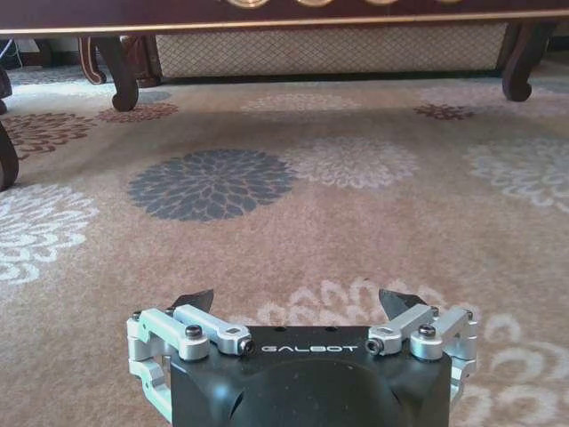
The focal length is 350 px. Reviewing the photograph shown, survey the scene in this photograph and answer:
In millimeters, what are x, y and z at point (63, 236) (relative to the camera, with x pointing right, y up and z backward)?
(-384, -36, -610)

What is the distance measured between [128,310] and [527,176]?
0.826 metres

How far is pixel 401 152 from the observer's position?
89.4 centimetres

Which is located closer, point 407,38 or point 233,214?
point 233,214

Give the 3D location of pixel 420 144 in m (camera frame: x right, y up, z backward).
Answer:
(0.381, 0.194, -0.940)

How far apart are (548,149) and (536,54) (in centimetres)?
57.0

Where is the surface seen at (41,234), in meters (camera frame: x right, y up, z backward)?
(-0.429, -0.033, -0.618)

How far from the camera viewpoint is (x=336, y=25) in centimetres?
59.1

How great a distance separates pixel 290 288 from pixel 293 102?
3.473 feet

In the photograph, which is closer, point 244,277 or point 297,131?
point 244,277

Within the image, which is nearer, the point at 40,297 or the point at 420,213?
the point at 40,297

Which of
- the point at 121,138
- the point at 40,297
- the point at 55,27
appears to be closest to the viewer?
the point at 40,297

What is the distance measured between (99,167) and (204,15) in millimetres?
488

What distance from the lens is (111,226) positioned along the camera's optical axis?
2.084ft

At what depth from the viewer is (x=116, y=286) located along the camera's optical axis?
1.629 feet

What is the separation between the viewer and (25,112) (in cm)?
136.0

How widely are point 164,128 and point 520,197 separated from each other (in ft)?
3.285

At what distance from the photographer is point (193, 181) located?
782 mm

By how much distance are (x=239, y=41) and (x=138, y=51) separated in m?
0.497

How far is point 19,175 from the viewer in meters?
0.844

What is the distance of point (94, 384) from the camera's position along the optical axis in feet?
1.199

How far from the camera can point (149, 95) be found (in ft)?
5.153

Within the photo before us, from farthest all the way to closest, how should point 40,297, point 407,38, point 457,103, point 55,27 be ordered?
point 407,38 → point 457,103 → point 55,27 → point 40,297
